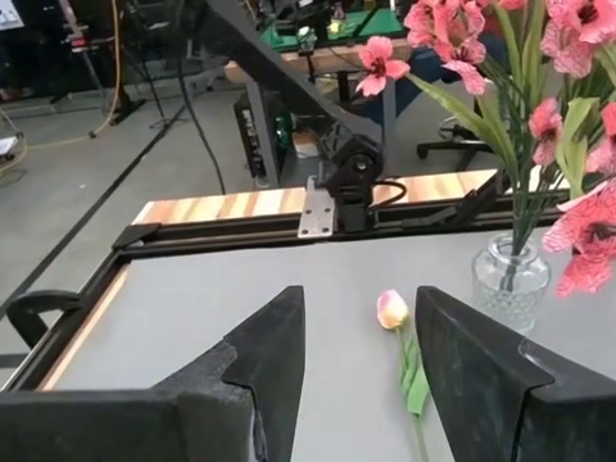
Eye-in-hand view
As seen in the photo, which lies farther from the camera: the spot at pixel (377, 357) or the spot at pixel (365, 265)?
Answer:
the spot at pixel (365, 265)
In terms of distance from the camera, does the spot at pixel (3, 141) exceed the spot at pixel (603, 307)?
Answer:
yes
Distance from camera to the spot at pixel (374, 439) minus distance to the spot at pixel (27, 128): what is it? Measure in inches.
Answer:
approximately -157.6 inches
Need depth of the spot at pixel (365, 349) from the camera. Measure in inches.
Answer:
approximately 17.2 inches
